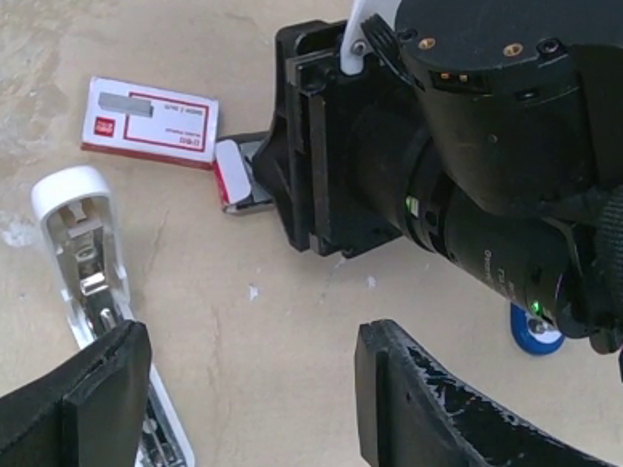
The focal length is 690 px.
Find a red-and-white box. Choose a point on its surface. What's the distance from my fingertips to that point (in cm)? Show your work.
Where the fingertips would meet: pixel (261, 337), depth: about 14.8 cm
Red-and-white box: pixel (148, 124), depth: about 36.2 cm
Forward = object depth - fingertip depth = 36.2 - 14.8 = 21.4 cm
Right of the fingertips: about -7.1 cm
Down from the fingertips: about -7.5 cm
Total distance = sqrt(forward^2 + right^2 + down^2) = sqrt(21.4^2 + (-7.1)^2 + (-7.5)^2) = 23.8 cm
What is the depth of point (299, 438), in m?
0.369
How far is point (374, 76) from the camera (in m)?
0.258
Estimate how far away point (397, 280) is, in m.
0.407
